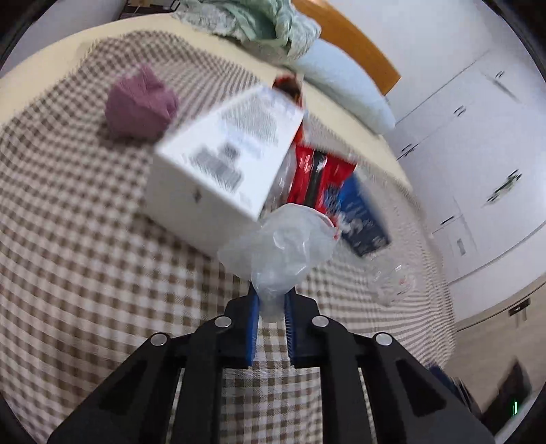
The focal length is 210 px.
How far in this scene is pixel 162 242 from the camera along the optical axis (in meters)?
0.14

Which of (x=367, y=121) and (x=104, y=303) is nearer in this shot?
(x=104, y=303)

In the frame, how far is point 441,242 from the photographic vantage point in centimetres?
118.5

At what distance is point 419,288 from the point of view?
0.45 meters

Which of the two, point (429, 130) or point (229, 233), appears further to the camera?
point (429, 130)

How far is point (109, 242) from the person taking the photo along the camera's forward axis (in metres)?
0.12

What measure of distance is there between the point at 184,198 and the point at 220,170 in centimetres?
2.6

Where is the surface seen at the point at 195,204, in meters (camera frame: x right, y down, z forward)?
(-0.043, -0.015, 0.114)

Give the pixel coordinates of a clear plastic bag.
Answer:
[280,249]

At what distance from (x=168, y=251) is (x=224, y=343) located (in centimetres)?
9.8

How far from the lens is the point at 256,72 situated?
50.4cm

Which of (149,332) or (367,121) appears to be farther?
(367,121)

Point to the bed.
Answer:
[85, 239]

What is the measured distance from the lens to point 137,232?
13.2 cm

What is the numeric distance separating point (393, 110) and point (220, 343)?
94.43 inches

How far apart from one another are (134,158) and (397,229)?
61.0 centimetres

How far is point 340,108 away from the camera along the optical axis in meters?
0.95

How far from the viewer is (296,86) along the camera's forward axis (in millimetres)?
222

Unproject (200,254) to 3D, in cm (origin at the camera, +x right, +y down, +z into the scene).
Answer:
(-5.4, 1.9, 15.6)
